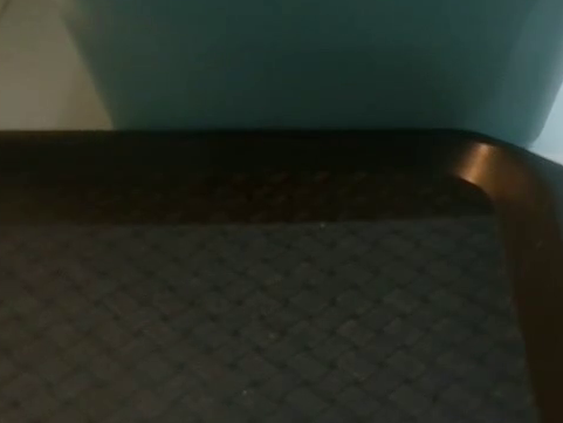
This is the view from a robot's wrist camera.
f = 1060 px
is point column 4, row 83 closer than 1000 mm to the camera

Yes

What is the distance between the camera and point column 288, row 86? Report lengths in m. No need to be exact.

0.39 m

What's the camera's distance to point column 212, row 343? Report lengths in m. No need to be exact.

0.33 m

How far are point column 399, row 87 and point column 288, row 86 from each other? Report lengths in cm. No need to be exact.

4 cm

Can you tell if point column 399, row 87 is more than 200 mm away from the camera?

Yes

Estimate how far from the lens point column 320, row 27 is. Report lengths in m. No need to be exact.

0.37 m

